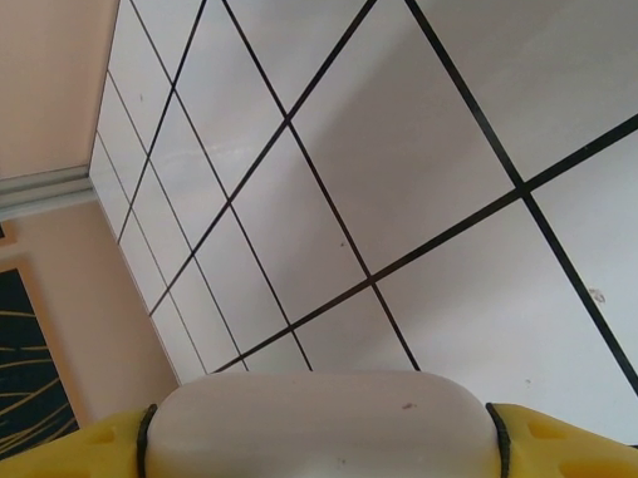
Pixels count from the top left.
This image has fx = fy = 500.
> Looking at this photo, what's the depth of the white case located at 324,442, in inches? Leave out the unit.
3
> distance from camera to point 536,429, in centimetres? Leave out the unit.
8
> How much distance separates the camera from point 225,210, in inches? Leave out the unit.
14
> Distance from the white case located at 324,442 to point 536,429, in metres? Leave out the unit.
0.03
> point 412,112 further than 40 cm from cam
no
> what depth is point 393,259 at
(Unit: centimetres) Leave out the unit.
24
